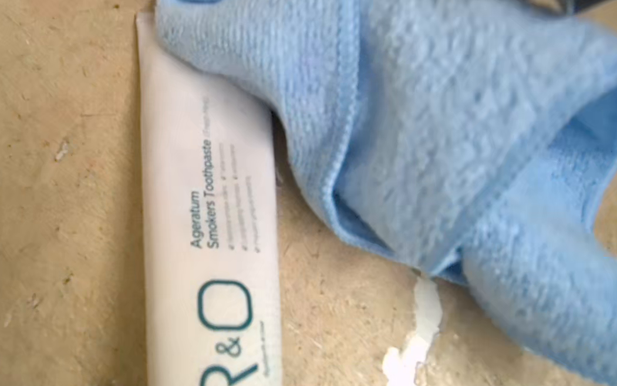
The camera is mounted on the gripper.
**Question:** Depth check: which is nearer the camera, pixel (341, 303) or the crumpled blue cloth at (457, 160)? Use a full sentence.
**Answer:** Looking at pixel (341, 303) and the crumpled blue cloth at (457, 160), what sits nearer the lens is the crumpled blue cloth at (457, 160).

**Question:** Depth check: which is nearer the camera, the white toothpaste tube at (209, 282) or pixel (137, 225)? Use a full sentence.
**Answer:** Looking at the white toothpaste tube at (209, 282) and pixel (137, 225), what sits nearer the lens is the white toothpaste tube at (209, 282).

**Question:** Depth check: which is nearer the camera, pixel (77, 42) or pixel (376, 212)? Use a full sentence.
**Answer:** Looking at pixel (77, 42) and pixel (376, 212), what sits nearer the lens is pixel (376, 212).

**Question:** How far is pixel (243, 175) from me, looking through this camera? Roughly is fine. Use a full sentence.
**Answer:** In camera coordinates, pixel (243, 175) has a depth of 106mm.

**Question:** For this image, determine the depth of pixel (199, 130). Roughly is fine. Use a full sentence.
**Answer:** Pixel (199, 130) has a depth from the camera of 110mm.

**Question:** What distance is there between the white toothpaste tube at (209, 282) and pixel (77, 42)? Roughly is fine. Use a full sentence.
**Answer:** A straight line from the white toothpaste tube at (209, 282) to pixel (77, 42) would be 107mm long.

**Question:** How far back from the lens is pixel (256, 188)? Roughly is fine. Use a full sentence.
**Answer:** Pixel (256, 188) appears at a camera distance of 106mm.

**Question:** Please compute the straight-line distance between pixel (199, 130) and the crumpled blue cloth at (457, 160). Roughly is fine. Use a full sentence.
**Answer:** The straight-line distance between pixel (199, 130) and the crumpled blue cloth at (457, 160) is 65mm.

